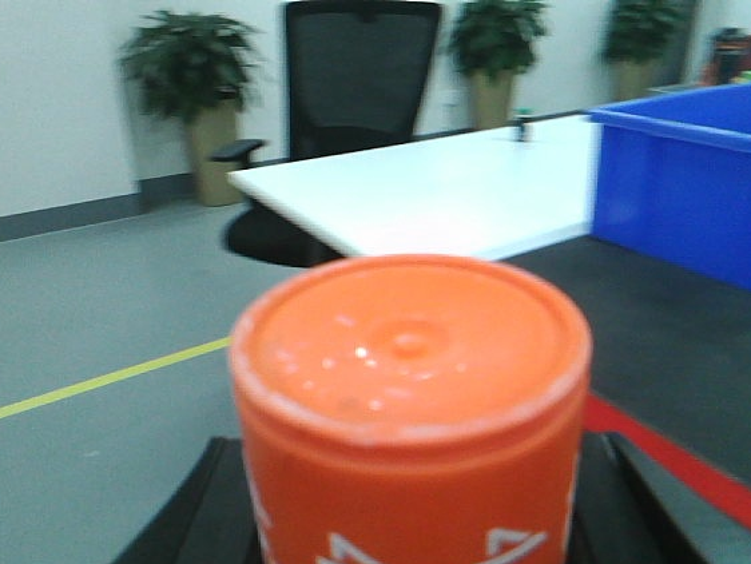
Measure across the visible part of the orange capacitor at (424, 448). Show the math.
Real size ~ 4.1 cm
Edge pixels: (242, 448), (580, 448)
Apparent size = 580 - 242 = 338 px
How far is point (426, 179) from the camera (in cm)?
129.0
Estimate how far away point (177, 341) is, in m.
2.459
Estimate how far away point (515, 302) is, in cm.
9.1
